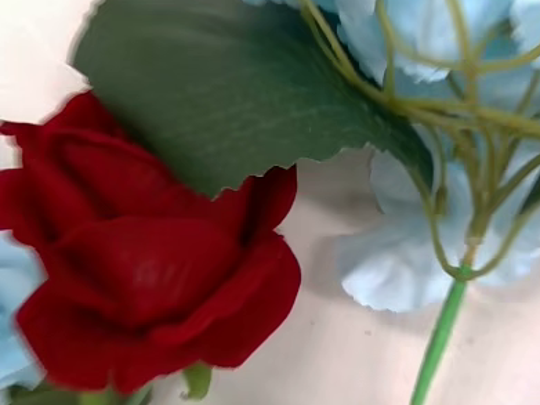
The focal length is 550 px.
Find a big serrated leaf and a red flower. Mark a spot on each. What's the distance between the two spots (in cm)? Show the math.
Big serrated leaf: at (214, 87), depth: about 11.6 cm
Red flower: at (131, 272), depth: about 13.4 cm
Offset across the image: about 4.7 cm
Depth offset = 13.4 - 11.6 = 1.8 cm
Distance = sqrt(offset across the image^2 + depth offset^2) = sqrt(4.7^2 + 1.8^2) = 5.0 cm
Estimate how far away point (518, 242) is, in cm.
15.1
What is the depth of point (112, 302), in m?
0.139
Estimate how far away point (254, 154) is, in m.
0.111
